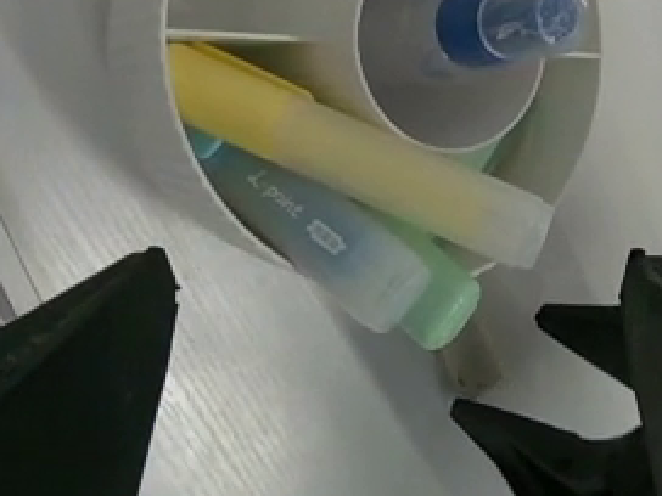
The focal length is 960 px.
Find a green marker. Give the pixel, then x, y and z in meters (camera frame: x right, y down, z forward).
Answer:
(434, 295), at (0.028, 0.013, 0.258)

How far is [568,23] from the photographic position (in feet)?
0.739

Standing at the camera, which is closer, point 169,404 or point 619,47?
point 169,404

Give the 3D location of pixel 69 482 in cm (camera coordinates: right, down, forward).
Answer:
(-3.0, 2.7, 11.5)

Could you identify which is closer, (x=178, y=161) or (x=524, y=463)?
(x=178, y=161)

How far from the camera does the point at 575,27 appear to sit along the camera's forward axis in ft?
0.741

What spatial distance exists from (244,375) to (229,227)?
0.376 ft

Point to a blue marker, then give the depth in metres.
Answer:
[285, 210], 0.261 metres

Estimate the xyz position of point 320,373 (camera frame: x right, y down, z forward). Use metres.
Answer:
(-0.003, 0.048, 0.380)

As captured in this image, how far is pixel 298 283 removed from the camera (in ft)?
1.218

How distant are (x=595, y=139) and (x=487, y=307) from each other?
9.2 cm

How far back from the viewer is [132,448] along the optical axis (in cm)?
13.8

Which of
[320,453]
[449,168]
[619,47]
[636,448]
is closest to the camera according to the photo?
[449,168]

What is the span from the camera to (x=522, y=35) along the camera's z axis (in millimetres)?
236

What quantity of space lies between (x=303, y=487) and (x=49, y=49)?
0.189m

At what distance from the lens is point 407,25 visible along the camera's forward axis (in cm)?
25.3

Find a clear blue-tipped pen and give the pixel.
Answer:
(505, 20)

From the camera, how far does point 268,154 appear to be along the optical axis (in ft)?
0.854

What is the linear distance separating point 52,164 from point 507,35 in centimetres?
16.6

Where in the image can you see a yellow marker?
(356, 156)

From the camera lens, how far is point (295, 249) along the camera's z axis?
10.11 inches
